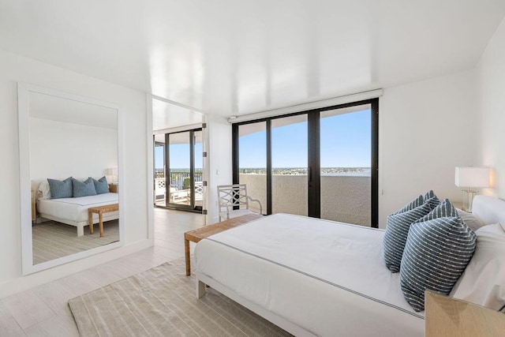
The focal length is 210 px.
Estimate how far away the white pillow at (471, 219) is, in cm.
130.0
